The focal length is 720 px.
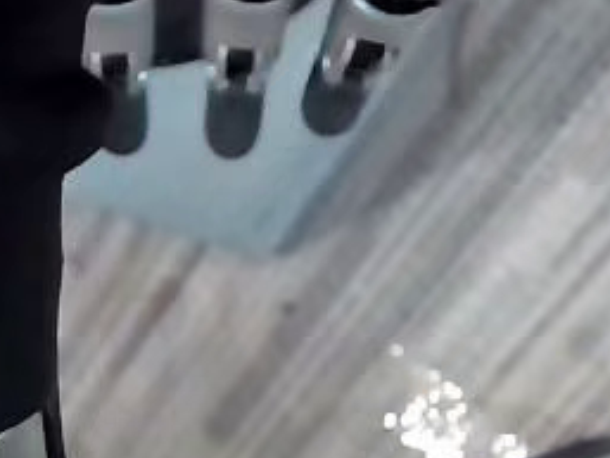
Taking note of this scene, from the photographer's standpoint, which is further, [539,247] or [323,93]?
[539,247]

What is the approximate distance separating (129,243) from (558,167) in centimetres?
35.5

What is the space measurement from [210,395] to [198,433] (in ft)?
0.12

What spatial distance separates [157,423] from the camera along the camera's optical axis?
2.067ft

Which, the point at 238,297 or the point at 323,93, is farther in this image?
the point at 238,297

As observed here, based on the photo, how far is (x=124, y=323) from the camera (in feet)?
2.14

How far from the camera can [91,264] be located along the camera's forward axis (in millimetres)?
672

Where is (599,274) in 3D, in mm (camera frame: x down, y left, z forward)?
(34, -200, 552)

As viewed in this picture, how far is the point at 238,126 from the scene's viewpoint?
7.24 inches

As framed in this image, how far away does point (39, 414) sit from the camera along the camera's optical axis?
0.07 metres

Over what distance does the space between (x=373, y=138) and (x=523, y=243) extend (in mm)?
138

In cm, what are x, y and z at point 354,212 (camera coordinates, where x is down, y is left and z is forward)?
(-1.2, -3.8, 60.6)

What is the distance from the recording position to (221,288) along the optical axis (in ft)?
2.06

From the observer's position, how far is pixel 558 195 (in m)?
0.57

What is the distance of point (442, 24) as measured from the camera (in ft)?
1.98

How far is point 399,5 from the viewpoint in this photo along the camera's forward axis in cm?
13.7

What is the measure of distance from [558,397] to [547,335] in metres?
0.04

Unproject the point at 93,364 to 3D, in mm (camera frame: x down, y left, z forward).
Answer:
(128, 200, 657)

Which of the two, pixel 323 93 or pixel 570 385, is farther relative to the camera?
pixel 570 385

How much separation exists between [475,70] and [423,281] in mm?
161

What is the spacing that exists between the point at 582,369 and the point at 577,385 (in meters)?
0.01
